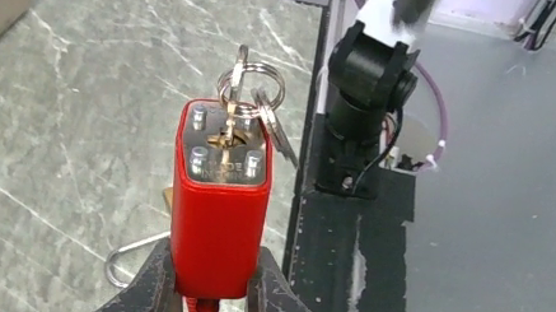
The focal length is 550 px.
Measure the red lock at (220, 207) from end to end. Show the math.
Physical span ≈ 3.9 cm
Edges: (216, 298), (226, 111)
Span in the image = sqrt((226 - 216)^2 + (298 - 111)^2) = 187 px
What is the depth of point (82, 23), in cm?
73.4
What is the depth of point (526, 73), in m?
0.770
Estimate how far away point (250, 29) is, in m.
0.764
